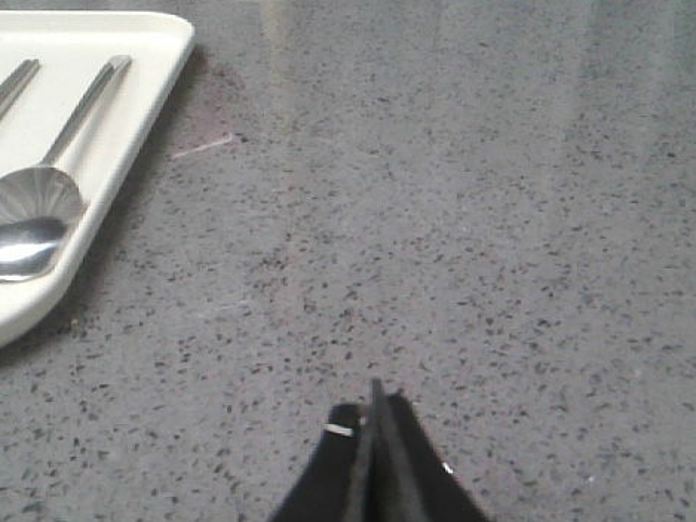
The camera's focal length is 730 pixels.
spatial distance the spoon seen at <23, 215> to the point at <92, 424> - 9.1cm.
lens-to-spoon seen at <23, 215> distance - 23.9cm.
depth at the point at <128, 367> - 19.5cm.
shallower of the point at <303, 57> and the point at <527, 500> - The point at <527, 500>.
